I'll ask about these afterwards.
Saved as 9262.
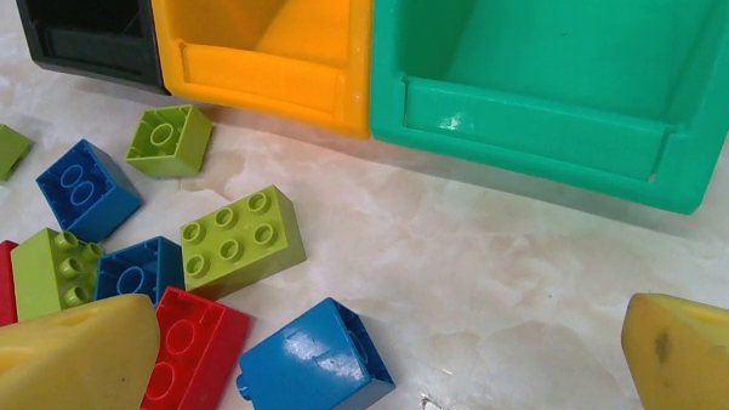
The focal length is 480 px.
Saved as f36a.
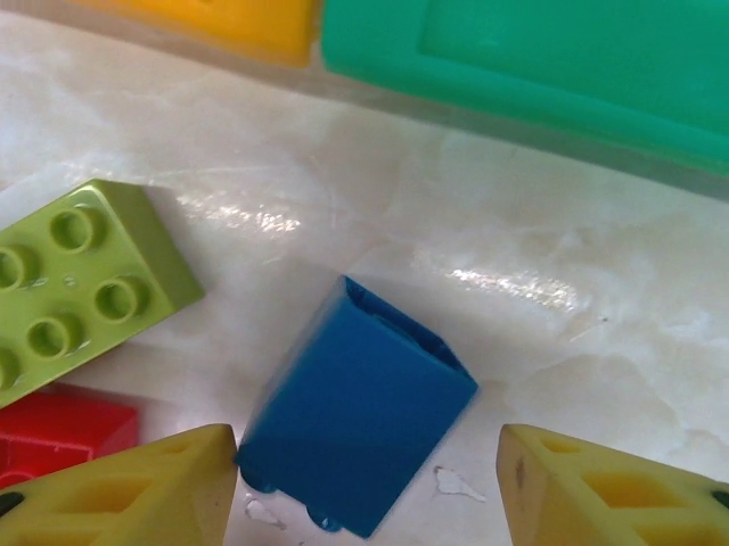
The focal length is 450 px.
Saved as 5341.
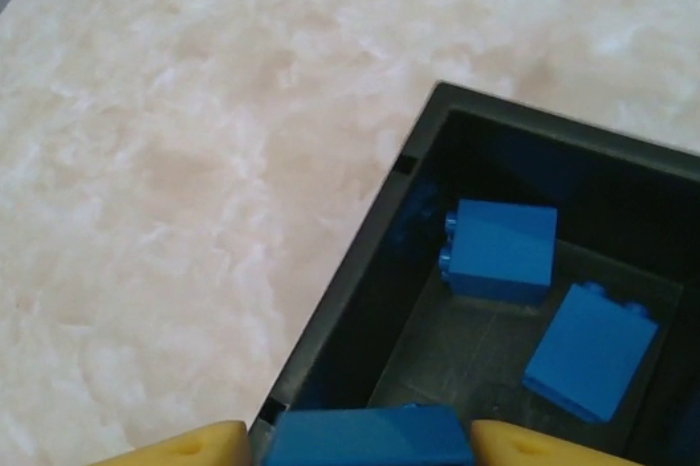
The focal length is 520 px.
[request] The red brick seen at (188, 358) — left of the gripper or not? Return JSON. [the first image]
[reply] {"result": true}
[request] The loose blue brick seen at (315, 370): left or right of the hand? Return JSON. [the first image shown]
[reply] {"result": "left"}
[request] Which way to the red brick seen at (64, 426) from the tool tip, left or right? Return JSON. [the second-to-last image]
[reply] {"result": "left"}
